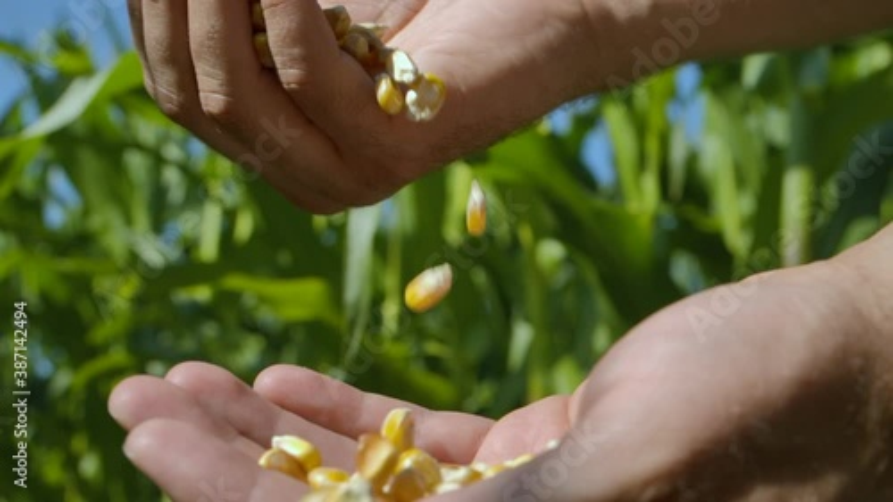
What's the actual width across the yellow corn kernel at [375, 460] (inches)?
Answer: Close to 0.3 inches.
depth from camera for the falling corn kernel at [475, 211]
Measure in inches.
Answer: Somewhere near 22.6 inches.
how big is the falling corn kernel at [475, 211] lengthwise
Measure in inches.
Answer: Maybe 0.5 inches.
